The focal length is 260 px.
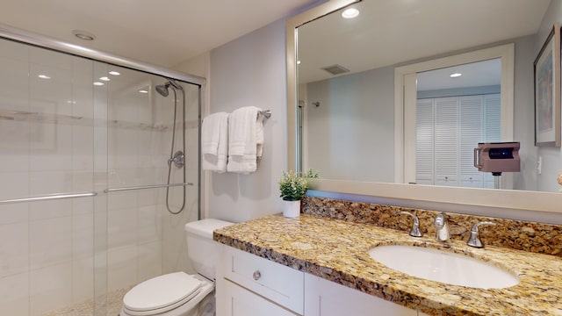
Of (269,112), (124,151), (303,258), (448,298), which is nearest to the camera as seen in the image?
(448,298)

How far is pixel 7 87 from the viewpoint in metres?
1.73

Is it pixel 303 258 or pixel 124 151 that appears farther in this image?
pixel 124 151

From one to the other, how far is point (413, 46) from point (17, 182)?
2539 mm

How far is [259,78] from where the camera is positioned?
1749 mm

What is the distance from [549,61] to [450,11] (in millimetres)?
392

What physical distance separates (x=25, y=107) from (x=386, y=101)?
233cm

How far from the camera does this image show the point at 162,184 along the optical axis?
227cm

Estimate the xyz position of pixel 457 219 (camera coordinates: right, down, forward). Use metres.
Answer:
(0.70, 0.24, 1.04)

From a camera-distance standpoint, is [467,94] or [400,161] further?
[400,161]

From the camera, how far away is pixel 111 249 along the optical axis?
209 centimetres

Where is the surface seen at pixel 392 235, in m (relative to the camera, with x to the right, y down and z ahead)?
(0.46, 0.32, 1.09)

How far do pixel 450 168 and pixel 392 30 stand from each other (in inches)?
27.2

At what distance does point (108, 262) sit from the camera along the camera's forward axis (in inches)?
81.0

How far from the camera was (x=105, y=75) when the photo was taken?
1.86m

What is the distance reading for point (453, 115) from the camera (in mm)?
1050

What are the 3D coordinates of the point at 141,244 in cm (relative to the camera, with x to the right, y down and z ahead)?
(-121, 75, 227)

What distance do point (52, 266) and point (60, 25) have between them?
169 centimetres

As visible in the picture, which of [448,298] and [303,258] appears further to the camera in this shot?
[303,258]

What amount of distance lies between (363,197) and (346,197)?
0.10 meters

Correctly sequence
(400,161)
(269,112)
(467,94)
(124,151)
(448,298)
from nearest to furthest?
(448,298)
(467,94)
(400,161)
(269,112)
(124,151)

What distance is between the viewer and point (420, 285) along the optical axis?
681 mm

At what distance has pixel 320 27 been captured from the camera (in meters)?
1.46
